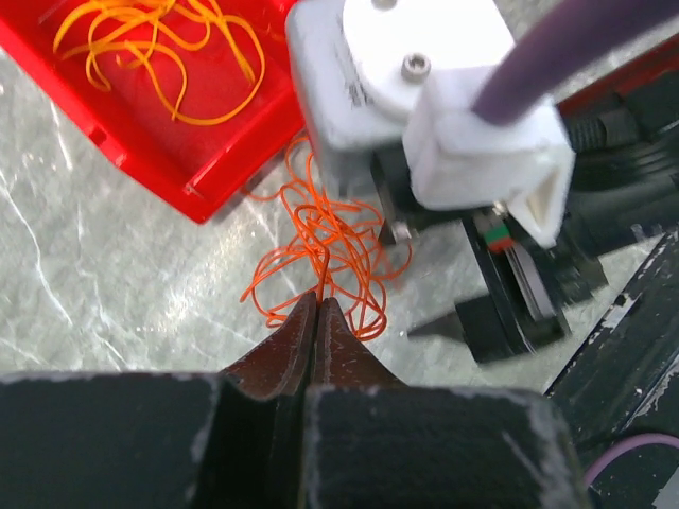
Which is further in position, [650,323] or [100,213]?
[650,323]

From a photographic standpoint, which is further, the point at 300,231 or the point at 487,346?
the point at 300,231

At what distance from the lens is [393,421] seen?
0.032 m

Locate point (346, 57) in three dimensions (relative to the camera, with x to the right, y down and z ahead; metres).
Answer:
(0.002, -0.040, 0.083)

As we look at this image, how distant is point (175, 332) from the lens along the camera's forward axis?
28.6cm

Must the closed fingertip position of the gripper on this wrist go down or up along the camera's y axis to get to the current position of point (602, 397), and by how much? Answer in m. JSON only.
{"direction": "down", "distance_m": 0.089}

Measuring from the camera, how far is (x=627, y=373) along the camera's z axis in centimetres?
31.4

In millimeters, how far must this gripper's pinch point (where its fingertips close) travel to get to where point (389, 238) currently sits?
101

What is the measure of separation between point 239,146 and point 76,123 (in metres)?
0.080

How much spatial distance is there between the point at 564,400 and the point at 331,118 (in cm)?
31.8

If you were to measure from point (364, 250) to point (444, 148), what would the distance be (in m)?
0.217

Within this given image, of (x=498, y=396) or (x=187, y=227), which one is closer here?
(x=498, y=396)

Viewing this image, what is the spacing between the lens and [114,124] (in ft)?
0.702

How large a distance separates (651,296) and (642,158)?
0.844ft

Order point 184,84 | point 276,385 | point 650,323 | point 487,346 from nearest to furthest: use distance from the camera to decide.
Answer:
1. point 276,385
2. point 487,346
3. point 184,84
4. point 650,323

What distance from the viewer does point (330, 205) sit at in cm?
28.8

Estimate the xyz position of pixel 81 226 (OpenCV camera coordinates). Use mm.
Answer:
(-172, -21, 276)

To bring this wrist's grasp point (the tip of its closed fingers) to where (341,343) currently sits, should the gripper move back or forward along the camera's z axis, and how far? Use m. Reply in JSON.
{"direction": "back", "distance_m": 0.050}

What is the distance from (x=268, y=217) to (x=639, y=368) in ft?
0.987

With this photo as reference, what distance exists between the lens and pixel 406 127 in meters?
0.081

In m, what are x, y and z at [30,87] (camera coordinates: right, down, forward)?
(-0.201, -0.111, 0.268)

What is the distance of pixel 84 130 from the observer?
19.9cm

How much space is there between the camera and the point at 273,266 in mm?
288

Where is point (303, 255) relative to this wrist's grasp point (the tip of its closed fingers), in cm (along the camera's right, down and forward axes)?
(-1.8, -1.9, 14.0)

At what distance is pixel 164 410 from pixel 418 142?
0.204 ft

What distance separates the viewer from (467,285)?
301 mm

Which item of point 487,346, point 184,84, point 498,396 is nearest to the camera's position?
point 498,396
